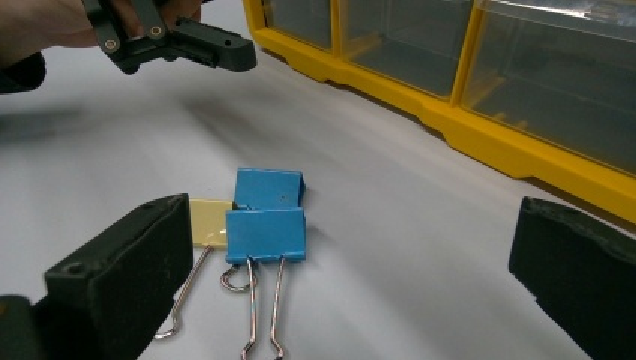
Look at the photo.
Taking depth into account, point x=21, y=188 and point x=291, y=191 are 213 millimetres apart.
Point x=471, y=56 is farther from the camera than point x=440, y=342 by 58 millimetres.
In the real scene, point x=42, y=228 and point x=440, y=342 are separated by 249 millimetres, point to point.
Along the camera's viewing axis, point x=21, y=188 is 245 millimetres out.
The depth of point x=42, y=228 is 213 millimetres.
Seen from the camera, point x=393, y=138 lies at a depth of 247 millimetres.
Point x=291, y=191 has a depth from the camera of 199 millimetres.
